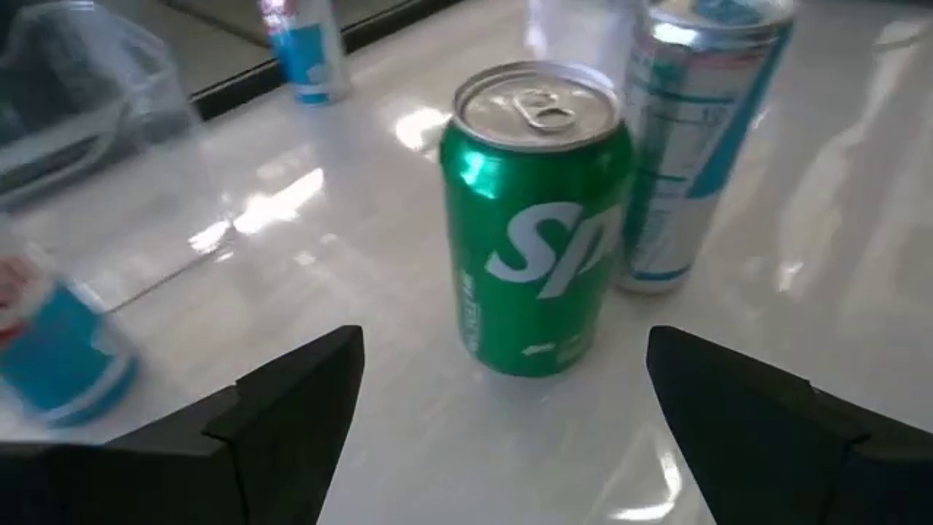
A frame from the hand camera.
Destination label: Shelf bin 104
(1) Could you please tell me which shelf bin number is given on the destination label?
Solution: The destination label gives shelf bin 104.
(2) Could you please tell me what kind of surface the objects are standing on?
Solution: A shiny, light-coloured surface
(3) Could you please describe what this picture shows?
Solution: A green Sprite can stands on a glossy, light surface in front of an open black gripper, with a taller blue and silver can behind it and other blurry containers around.
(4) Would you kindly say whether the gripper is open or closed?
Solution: The gripper is open, with a wide gap between its two black fingers.
(5) Forward gap along the approach axis between gripper tips and the green can at (538, 219)?
Solution: Approximately 4.3 cm
